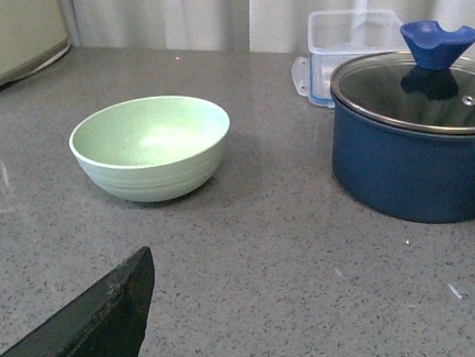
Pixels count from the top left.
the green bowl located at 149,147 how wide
Roughly 12 cm.

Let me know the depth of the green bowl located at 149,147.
43 cm or so.

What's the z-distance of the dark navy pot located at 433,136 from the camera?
31 cm, roughly.

